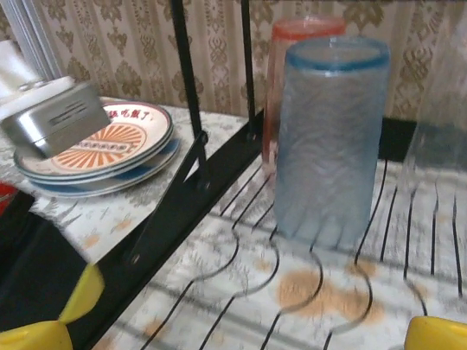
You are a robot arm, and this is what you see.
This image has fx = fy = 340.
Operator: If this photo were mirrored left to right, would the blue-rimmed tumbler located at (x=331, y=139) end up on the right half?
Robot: No.
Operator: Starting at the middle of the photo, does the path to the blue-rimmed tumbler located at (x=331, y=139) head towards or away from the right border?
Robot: Towards.
